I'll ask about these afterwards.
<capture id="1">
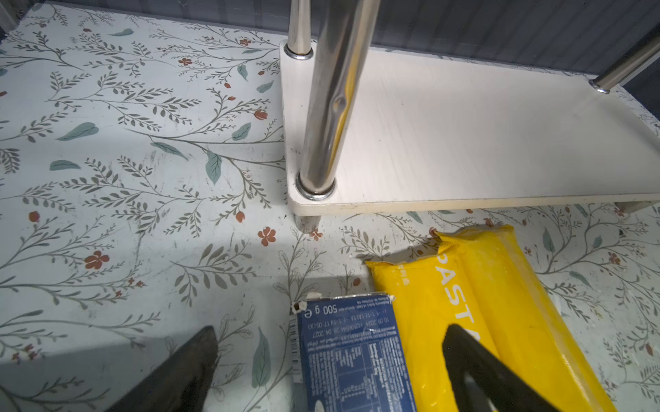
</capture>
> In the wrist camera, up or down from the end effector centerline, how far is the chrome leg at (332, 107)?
0.078 m up
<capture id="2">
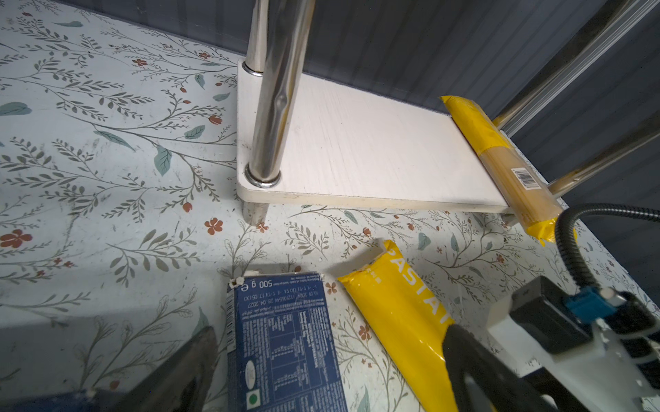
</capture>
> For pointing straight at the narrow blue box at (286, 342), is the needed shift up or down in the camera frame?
Down
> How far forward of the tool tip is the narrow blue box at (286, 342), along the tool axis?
0.043 m
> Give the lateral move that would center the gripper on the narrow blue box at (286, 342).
0.031 m left
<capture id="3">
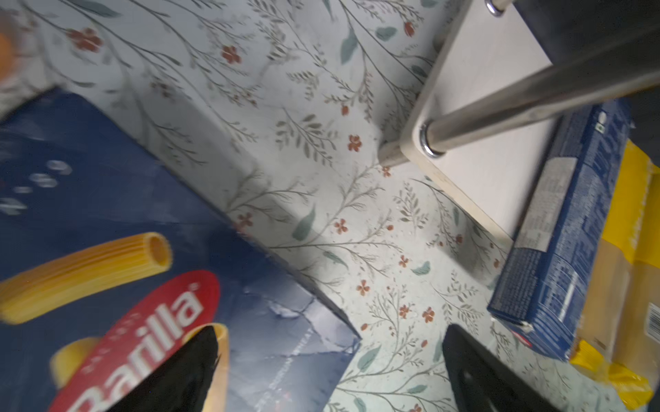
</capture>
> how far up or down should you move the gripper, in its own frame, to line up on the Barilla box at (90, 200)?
0.046 m up
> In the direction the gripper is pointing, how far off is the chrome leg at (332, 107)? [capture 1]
0.054 m
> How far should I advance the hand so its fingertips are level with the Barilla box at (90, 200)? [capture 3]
0.026 m
